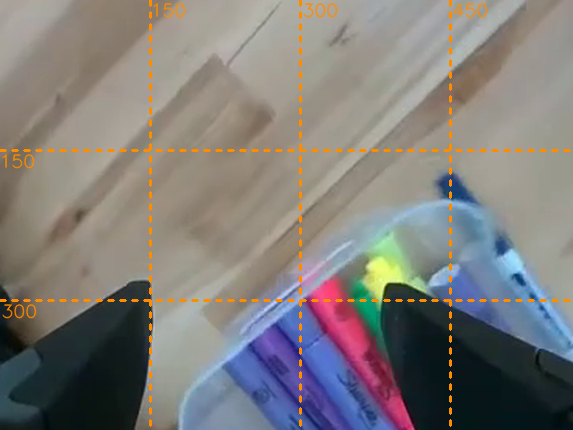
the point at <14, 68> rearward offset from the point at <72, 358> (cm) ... 18.1
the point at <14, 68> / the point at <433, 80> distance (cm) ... 21.2
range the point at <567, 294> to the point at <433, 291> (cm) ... 7.4
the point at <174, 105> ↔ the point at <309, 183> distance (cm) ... 8.0
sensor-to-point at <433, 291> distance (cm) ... 25.8
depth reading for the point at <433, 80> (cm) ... 25.9
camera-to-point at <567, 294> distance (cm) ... 27.5
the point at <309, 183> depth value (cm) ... 26.2
